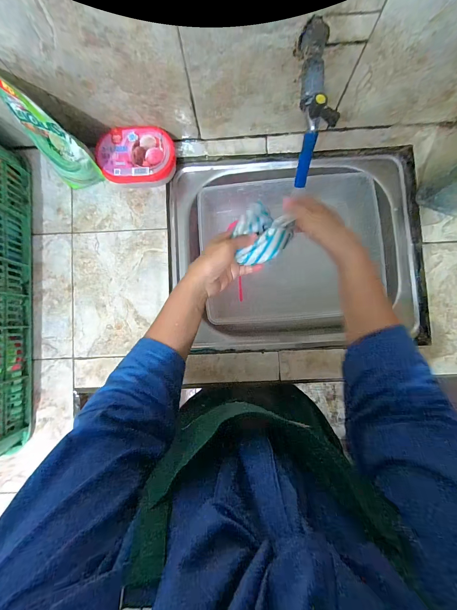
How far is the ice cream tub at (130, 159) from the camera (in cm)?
52.7
